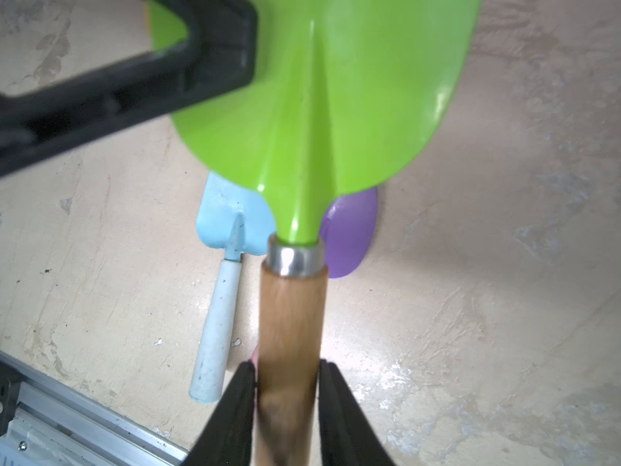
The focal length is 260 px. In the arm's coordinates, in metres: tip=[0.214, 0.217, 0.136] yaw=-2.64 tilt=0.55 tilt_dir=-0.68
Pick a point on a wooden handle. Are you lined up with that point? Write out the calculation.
Wooden handle: pixel (292, 298)
Spot straight below the gripper: (287, 380)
Offset right in the image ≈ 0.006 m
Offset up in the image ≈ 0.031 m
Image right, in the arm's axes = (cos(yaw), sin(yaw)) = (cos(-2.64), sin(-2.64)) = (-0.877, -0.481)
Image up, in the arm's axes = (-sin(yaw), cos(yaw)) = (0.481, -0.877)
Move = offset right × image right + offset up × image up = 0.006 × (-0.877, -0.481) + 0.031 × (0.481, -0.877) = (0.010, -0.030) m
Goal = tip + move = (0.214, 0.217) + (0.010, -0.030) = (0.224, 0.187) m
Distance to move = √(0.010² + (-0.030)²) = 0.032 m
Lined up (within 0.02 m)? 0.032 ≥ 0.02, so no
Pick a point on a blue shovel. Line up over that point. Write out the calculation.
Blue shovel: pixel (235, 222)
Spot straight below the gripper: (287, 380)
Offset right in the image ≈ -0.075 m
Offset up in the image ≈ 0.064 m
Image right, in the arm's axes = (cos(yaw), sin(yaw)) = (cos(-2.64), sin(-2.64)) = (-0.877, -0.481)
Image up, in the arm's axes = (-sin(yaw), cos(yaw)) = (0.481, -0.877)
Move = offset right × image right + offset up × image up = -0.075 × (-0.877, -0.481) + 0.064 × (0.481, -0.877) = (0.097, -0.020) m
Goal = tip + move = (0.214, 0.217) + (0.097, -0.020) = (0.311, 0.197) m
Distance to move = √(0.097² + (-0.020)²) = 0.099 m
Lined up before moving (within 0.02 m)? 0.099 ≥ 0.02, so no
